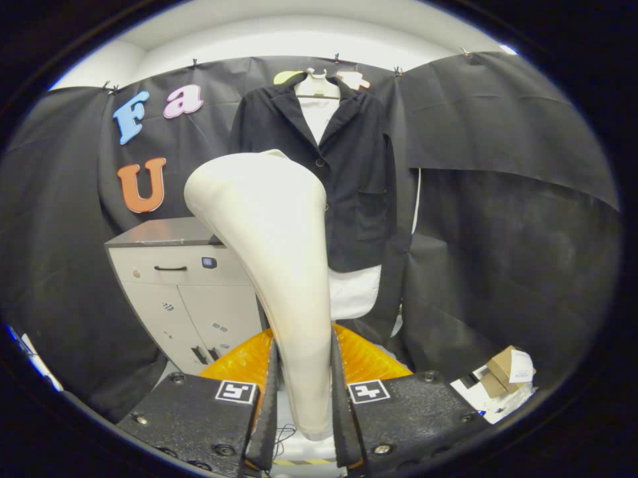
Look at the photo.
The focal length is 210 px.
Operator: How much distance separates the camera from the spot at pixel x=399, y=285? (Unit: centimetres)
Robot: 123.5 centimetres
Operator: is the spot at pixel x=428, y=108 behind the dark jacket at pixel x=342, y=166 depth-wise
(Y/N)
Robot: Y
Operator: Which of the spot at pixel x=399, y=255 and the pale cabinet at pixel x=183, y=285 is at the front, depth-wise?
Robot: The pale cabinet at pixel x=183, y=285
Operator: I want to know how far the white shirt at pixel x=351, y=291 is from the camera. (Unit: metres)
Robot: 0.584 metres
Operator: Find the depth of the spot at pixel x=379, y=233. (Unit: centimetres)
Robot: 57.1 centimetres
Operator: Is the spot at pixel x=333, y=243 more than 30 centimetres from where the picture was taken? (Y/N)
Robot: Y
